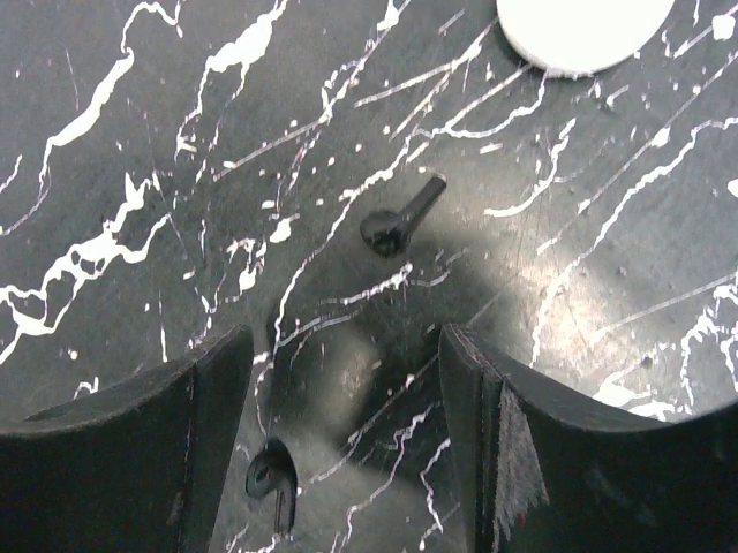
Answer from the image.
If a tape measure were stretched from the black earbud located at (273, 477) to the white puck located at (581, 24), which way would it unroll in the image, right or left? Format: JSON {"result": "right"}
If a wiper moved leftward across the whole photo, which would it pass later, the white puck located at (581, 24) or the black earbud located at (273, 477)? Format: JSON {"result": "the black earbud"}
If a level laser beam moves upward across the image from its bottom, which of the black earbud located at (273, 477) or the white puck located at (581, 24) does it cross first? Format: JSON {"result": "the black earbud"}
